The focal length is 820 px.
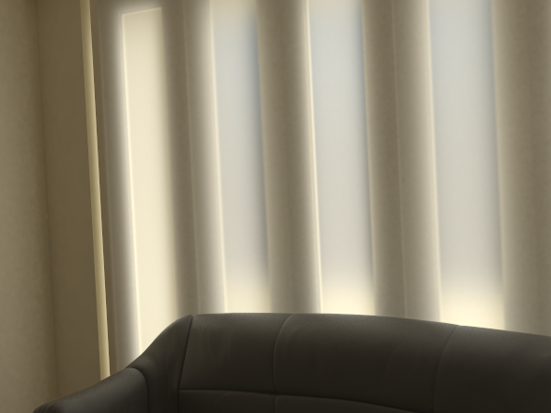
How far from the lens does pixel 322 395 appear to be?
3312 millimetres

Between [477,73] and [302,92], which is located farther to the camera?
[302,92]

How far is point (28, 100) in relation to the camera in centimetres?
455

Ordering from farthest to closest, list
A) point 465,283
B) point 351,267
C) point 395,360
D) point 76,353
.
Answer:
1. point 76,353
2. point 351,267
3. point 465,283
4. point 395,360

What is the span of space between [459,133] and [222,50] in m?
1.23

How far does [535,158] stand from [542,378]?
2.78 feet

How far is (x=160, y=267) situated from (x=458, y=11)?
195 cm

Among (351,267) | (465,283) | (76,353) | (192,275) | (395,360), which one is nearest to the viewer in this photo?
(395,360)

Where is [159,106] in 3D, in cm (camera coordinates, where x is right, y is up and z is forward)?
(-59, 51, 417)

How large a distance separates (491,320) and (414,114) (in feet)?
2.93

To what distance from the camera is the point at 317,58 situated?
3.69 m

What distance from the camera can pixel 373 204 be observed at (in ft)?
11.8

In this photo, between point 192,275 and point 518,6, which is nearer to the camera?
point 518,6

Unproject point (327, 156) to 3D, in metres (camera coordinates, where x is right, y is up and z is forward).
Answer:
(0.23, 0.22, 3.70)

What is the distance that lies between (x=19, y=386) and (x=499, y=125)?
2892mm

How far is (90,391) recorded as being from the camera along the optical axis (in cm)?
348

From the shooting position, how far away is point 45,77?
181 inches

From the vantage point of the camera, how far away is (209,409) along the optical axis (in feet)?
11.7

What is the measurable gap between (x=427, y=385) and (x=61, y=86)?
104 inches

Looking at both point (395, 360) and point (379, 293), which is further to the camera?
point (379, 293)

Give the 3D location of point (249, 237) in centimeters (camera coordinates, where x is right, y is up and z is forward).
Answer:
(-13, -15, 394)

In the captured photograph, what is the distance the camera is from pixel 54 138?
15.1 feet

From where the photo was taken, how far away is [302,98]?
374cm
